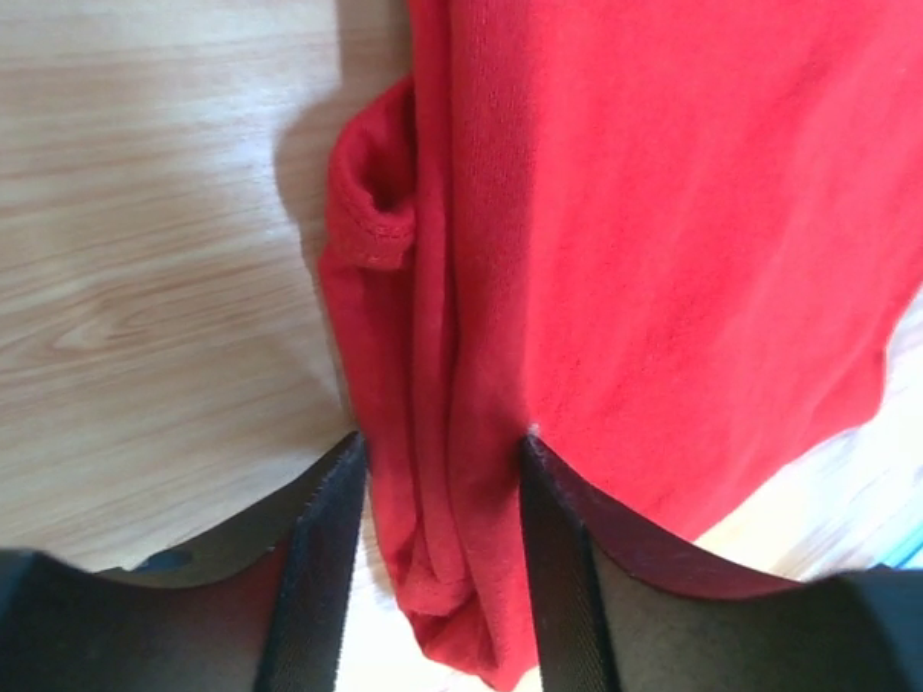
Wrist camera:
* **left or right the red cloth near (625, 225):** right
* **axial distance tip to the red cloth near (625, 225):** 35mm
